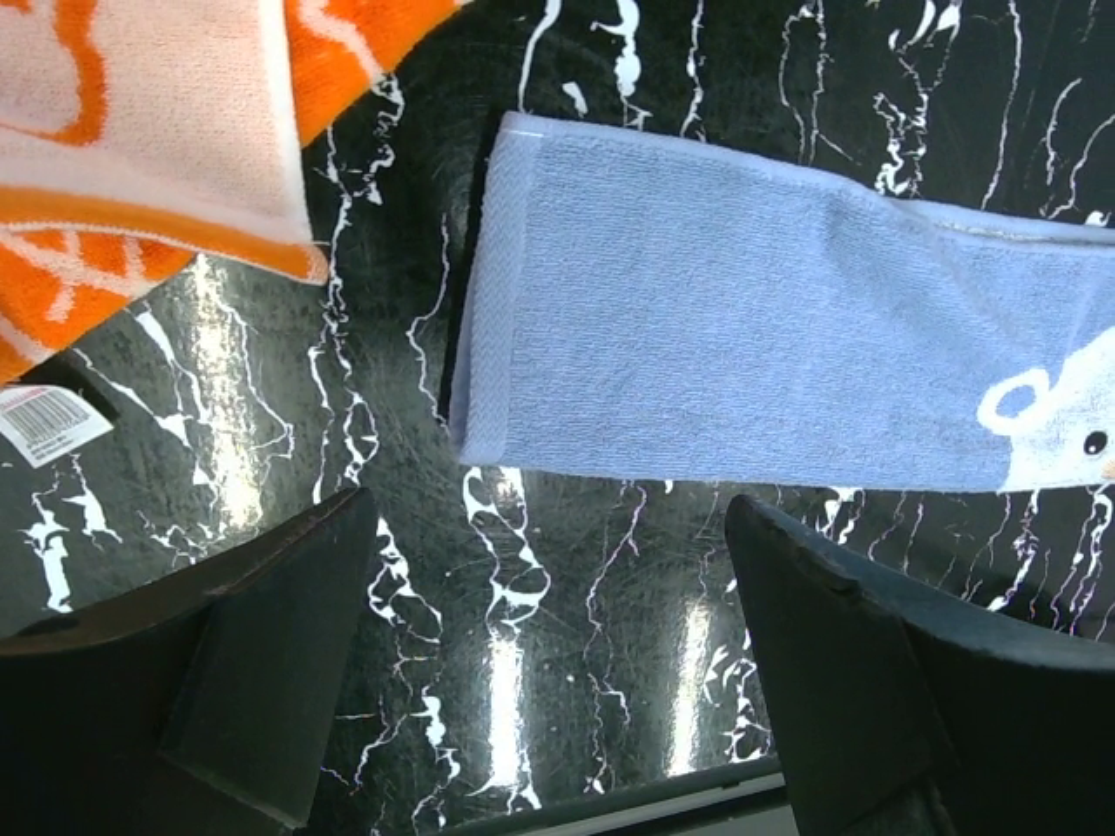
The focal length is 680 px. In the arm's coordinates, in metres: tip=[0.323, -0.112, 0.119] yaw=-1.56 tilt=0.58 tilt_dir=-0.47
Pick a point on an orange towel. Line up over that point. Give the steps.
Orange towel: at (157, 117)
Spot straight below the gripper: (475, 391)
Error right in the picture ≈ -0.084 m
Error up in the picture ≈ 0.083 m
Picture right, in the arm's axes = (cos(yaw), sin(yaw)) = (cos(-1.56), sin(-1.56)) = (0.011, -1.000)
Picture up, in the arm's axes = (-sin(yaw), cos(yaw)) = (1.000, 0.011)
Move = error right × picture right + error up × picture up = -0.084 × (0.011, -1.000) + 0.083 × (1.000, 0.011) = (0.082, 0.085) m
Target = tip + move = (0.323, -0.112) + (0.082, 0.085) = (0.405, -0.027) m
Length of the move = √(0.082² + 0.085²) = 0.118 m
Lined up before the move (within 0.02 m)? 0.118 ≥ 0.02, so no
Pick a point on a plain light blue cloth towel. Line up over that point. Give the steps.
Plain light blue cloth towel: at (690, 309)
Spot straight below the gripper: (475, 391)
Error right in the picture ≈ 0.082 m
Error up in the picture ≈ 0.023 m
Picture right, in the arm's axes = (cos(yaw), sin(yaw)) = (cos(-1.56), sin(-1.56)) = (0.011, -1.000)
Picture up, in the arm's axes = (-sin(yaw), cos(yaw)) = (1.000, 0.011)
Move = error right × picture right + error up × picture up = 0.082 × (0.011, -1.000) + 0.023 × (1.000, 0.011) = (0.024, -0.082) m
Target = tip + move = (0.323, -0.112) + (0.024, -0.082) = (0.347, -0.194) m
Length of the move = √(0.024² + (-0.082)²) = 0.085 m
Lined up before the move (within 0.02 m)? 0.085 ≥ 0.02, so no
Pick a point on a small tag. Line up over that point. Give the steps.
Small tag: at (47, 422)
Spot straight below the gripper: (475, 391)
Error right in the picture ≈ -0.134 m
Error up in the picture ≈ -0.005 m
Picture right, in the arm's axes = (cos(yaw), sin(yaw)) = (cos(-1.56), sin(-1.56)) = (0.011, -1.000)
Picture up, in the arm's axes = (-sin(yaw), cos(yaw)) = (1.000, 0.011)
Move = error right × picture right + error up × picture up = -0.134 × (0.011, -1.000) + (-0.005) × (1.000, 0.011) = (-0.006, 0.134) m
Target = tip + move = (0.323, -0.112) + (-0.006, 0.134) = (0.317, 0.022) m
Length of the move = √((-0.006)² + 0.134²) = 0.134 m
Lined up before the move (within 0.02 m)? 0.134 ≥ 0.02, so no
